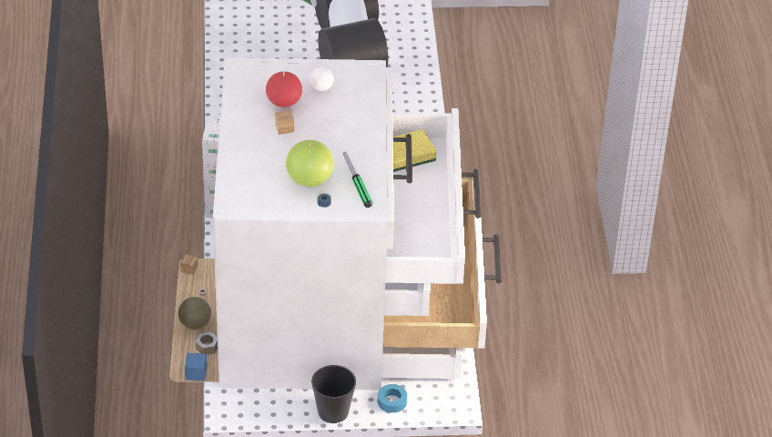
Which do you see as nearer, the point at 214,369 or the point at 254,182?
the point at 254,182

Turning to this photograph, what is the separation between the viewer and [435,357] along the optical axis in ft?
13.071

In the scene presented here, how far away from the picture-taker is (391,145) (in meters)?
3.885

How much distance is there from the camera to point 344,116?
3.916 m

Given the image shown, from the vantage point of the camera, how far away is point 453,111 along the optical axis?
408.5cm

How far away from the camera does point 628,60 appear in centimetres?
522.3

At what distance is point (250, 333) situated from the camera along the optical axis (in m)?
3.908

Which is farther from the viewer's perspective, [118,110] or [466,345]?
[118,110]

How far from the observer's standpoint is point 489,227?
5644 mm

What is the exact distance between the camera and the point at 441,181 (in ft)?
13.256

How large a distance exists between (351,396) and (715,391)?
1.587 metres

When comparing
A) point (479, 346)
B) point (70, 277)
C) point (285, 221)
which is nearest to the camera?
point (285, 221)

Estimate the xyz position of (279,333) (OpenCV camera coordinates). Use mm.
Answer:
(-193, 208, 3908)

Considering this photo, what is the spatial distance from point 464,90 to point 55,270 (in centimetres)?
207.7

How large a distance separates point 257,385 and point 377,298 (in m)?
0.320

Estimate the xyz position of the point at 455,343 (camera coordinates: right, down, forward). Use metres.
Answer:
(0.127, 0.229, 3.959)

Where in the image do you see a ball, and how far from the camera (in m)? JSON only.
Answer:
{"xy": [194, 312], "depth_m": 4.068}

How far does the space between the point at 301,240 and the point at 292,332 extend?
23.2 cm
